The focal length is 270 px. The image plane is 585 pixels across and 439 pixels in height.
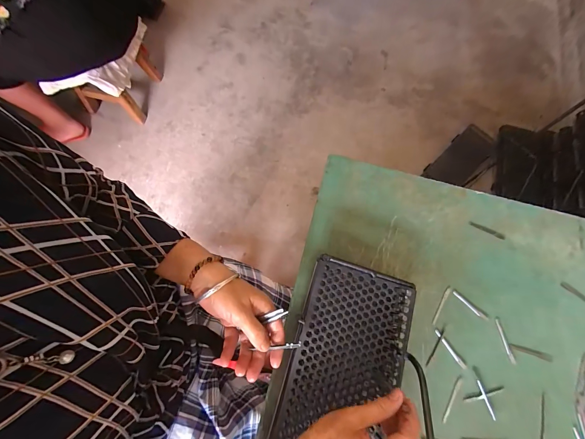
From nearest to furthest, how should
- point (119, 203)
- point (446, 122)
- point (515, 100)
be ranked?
point (119, 203) < point (446, 122) < point (515, 100)

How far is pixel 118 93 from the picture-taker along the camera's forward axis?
44.30 inches

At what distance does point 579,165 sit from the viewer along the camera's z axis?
1129 mm

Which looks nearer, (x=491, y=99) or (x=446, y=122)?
(x=446, y=122)

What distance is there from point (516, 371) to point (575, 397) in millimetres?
92

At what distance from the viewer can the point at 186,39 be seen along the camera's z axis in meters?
1.512

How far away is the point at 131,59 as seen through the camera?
1.218 meters

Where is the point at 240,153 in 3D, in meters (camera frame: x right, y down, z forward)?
(-0.243, -0.306, 1.267)

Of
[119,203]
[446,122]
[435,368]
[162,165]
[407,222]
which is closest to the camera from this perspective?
[119,203]

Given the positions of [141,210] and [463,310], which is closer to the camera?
[141,210]

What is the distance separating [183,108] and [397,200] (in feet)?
3.977

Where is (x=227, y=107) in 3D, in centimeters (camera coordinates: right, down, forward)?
(-32.2, -55.5, 134.9)

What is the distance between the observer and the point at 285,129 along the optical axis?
1336 millimetres

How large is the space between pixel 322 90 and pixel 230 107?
0.502 meters

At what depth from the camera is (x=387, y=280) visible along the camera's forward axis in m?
0.397

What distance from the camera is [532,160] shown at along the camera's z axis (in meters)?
0.963

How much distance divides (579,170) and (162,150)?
1.800 meters

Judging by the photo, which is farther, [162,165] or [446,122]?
[446,122]

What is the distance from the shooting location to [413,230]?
494 mm

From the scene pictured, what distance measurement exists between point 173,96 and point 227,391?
137.8 centimetres

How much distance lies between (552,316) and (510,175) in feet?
2.550

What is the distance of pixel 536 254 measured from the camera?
49.1 cm

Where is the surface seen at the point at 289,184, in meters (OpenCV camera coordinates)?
(-0.012, -0.156, 1.207)
